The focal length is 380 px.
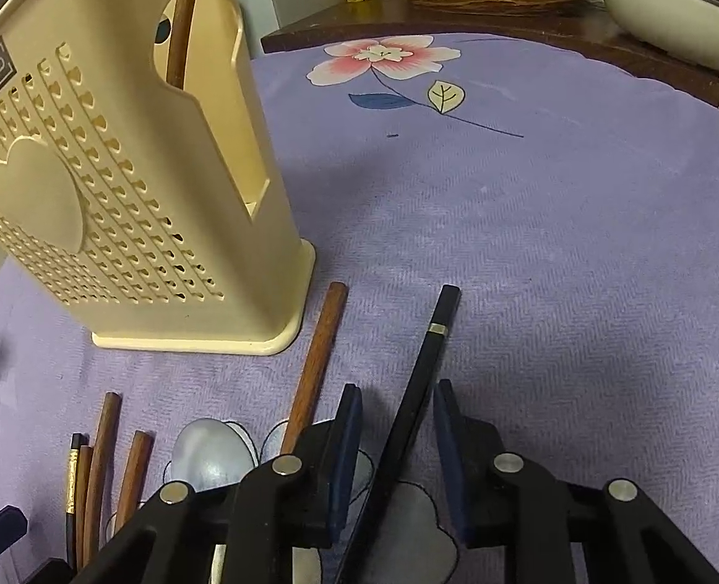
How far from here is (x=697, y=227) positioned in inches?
5.29

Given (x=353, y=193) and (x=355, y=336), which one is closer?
(x=355, y=336)

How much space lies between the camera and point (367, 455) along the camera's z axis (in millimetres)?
120

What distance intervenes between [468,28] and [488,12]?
77 millimetres

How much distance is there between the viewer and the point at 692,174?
0.16 meters

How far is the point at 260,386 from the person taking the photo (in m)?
0.14

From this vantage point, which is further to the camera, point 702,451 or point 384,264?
point 384,264

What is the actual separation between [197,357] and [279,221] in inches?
2.82

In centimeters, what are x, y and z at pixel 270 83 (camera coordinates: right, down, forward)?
(-9.9, -21.8, 35.0)

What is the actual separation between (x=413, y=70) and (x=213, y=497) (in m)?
0.36

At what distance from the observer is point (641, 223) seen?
0.482ft

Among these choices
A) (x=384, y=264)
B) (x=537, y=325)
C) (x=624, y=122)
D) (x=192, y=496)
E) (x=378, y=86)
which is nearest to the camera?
(x=192, y=496)

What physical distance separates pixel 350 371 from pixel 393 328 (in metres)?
0.02

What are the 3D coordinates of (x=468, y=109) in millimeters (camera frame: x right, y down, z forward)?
(75, -132, 244)

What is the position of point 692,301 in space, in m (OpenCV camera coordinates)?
(0.140, 0.004, 0.115)

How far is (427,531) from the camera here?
0.10 m

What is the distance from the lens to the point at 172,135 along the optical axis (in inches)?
3.15

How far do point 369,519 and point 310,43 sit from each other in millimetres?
710

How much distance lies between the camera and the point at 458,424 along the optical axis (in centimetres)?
9.4

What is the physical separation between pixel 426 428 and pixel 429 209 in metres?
0.11

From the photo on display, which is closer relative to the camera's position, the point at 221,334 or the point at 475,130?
the point at 221,334

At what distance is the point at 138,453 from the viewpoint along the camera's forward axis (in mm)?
131

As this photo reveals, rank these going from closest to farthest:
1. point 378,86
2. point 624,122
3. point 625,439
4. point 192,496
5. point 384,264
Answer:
point 192,496, point 625,439, point 384,264, point 624,122, point 378,86
